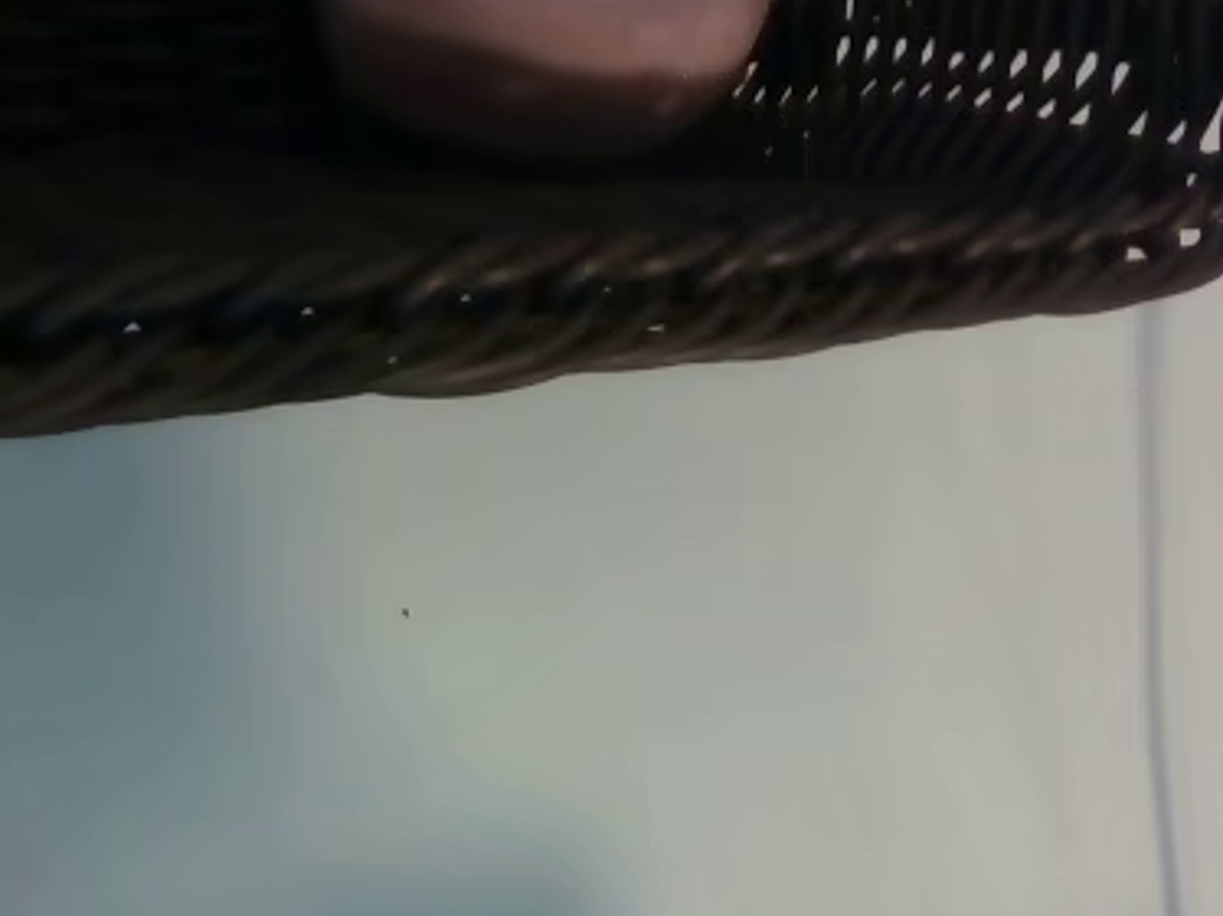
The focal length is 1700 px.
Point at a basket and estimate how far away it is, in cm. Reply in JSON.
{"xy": [201, 305], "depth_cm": 19.0}
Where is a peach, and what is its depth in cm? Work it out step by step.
Location: (534, 31)
Endpoints: (322, 35), (757, 35)
Span in pixels = 757 − 322 = 435 px
Actual span ≈ 7.8 cm
Depth = focal length × actual span / span in pixels = 1700 × 7.8 / 435 = 30.5 cm
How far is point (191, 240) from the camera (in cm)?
19.3
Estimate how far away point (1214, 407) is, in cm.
42.0
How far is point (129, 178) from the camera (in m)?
0.25
